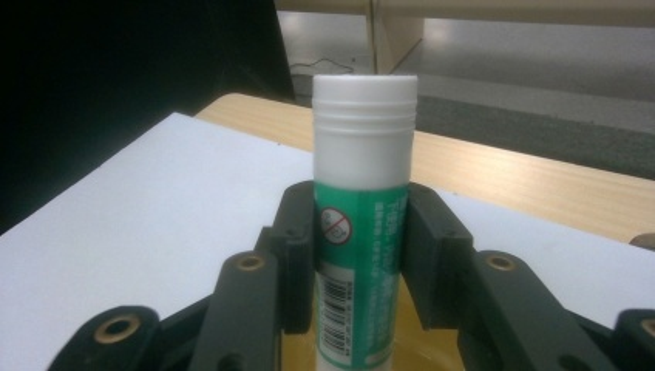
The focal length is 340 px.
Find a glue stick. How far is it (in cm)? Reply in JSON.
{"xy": [365, 104], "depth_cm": 7.7}
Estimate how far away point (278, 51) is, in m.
1.323
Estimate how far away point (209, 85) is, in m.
1.096
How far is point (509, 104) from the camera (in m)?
1.487
